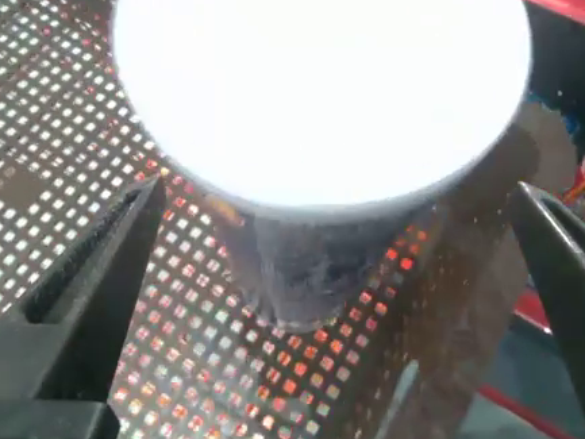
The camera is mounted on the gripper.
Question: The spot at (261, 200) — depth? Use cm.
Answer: Close to 6.5 centimetres.

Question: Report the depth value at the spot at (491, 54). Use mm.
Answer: 69 millimetres or so.

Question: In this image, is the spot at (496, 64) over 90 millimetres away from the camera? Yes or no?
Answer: no

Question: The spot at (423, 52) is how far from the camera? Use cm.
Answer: I'd estimate 6.9 centimetres.

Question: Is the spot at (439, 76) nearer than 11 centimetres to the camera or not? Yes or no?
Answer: yes

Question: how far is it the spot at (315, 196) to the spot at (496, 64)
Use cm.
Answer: About 3.6 centimetres, straight-line.

